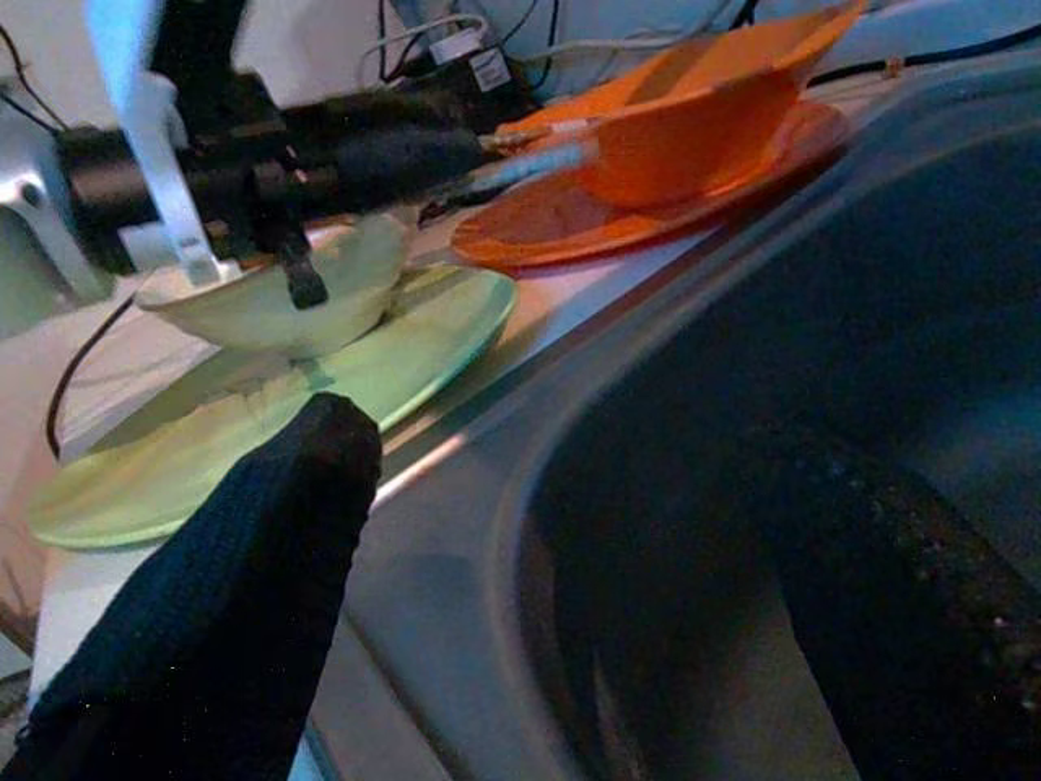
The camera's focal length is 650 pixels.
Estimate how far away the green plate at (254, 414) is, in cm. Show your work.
True size ~ 21.6 cm
Opposite edges: (28, 523), (513, 290)
Size in pixels = sqrt((513 - 28)**2 + (523 - 290)**2) = 538 px
Depth = focal length * true size / size in pixels = 650 * 21.6 / 538 = 26.1 cm
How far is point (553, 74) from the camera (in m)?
0.654
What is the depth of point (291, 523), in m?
0.072
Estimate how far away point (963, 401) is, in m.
0.343
